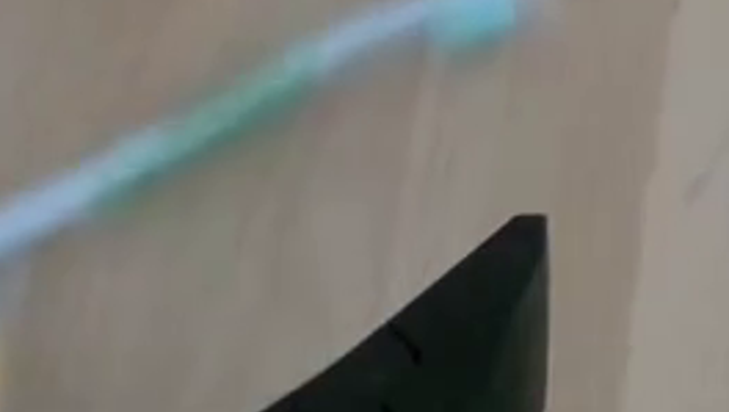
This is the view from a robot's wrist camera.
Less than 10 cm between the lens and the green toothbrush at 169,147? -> no
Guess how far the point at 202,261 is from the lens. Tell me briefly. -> In this image, the depth of the point at 202,261 is roughly 23 cm.
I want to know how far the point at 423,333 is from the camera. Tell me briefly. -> The point at 423,333 appears at a camera distance of 8 cm.
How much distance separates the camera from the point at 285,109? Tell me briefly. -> Looking through the camera, the point at 285,109 is about 24 cm away.
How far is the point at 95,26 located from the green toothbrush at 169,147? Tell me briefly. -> Going straight from the point at 95,26 to the green toothbrush at 169,147 covers 4 cm.
